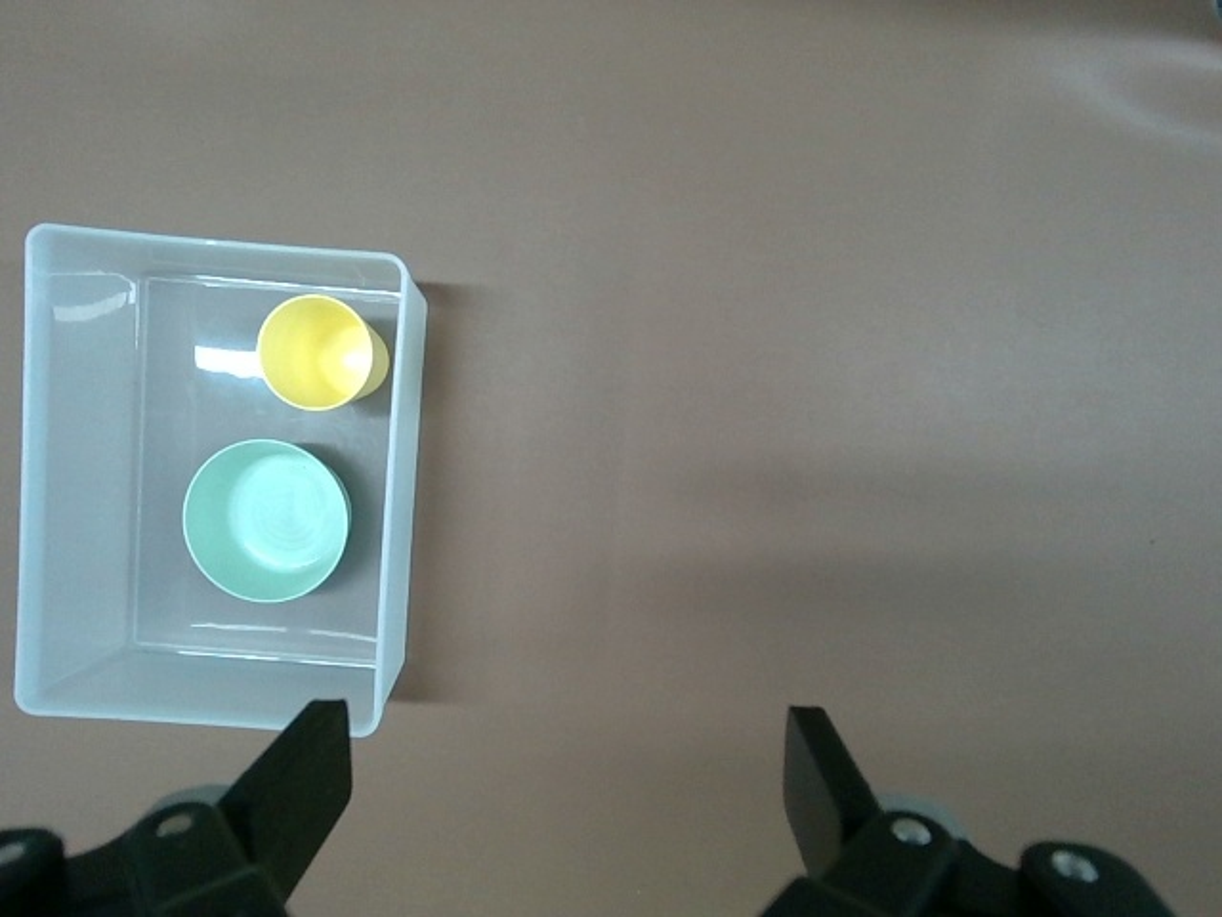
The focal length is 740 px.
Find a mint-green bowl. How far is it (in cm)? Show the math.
Location: (264, 507)
Edges: (267, 440), (267, 600)
Size in the image = 600 - 440 = 160 px
Real size ≈ 12.4 cm
Distance = focal length * real size / size in the image = 740 * 12.4 / 160 = 57.4 cm
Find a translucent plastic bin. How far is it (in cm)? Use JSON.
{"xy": [142, 323], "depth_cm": 57.3}
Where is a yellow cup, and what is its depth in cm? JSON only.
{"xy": [325, 358], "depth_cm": 56.5}
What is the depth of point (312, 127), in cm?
56.4
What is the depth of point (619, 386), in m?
0.58
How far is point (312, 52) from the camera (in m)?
0.56
